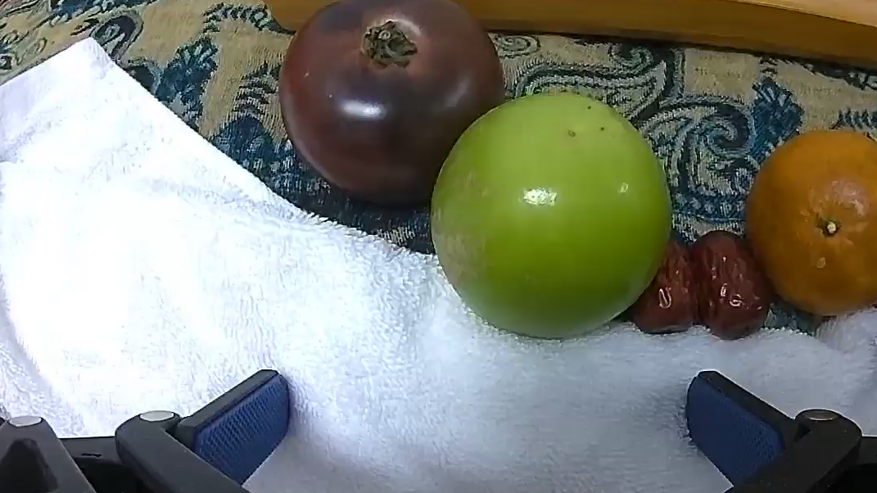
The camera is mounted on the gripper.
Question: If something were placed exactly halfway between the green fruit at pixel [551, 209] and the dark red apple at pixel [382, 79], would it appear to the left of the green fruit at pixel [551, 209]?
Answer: Yes.

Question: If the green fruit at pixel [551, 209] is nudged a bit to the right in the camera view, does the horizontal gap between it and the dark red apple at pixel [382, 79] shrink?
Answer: No.

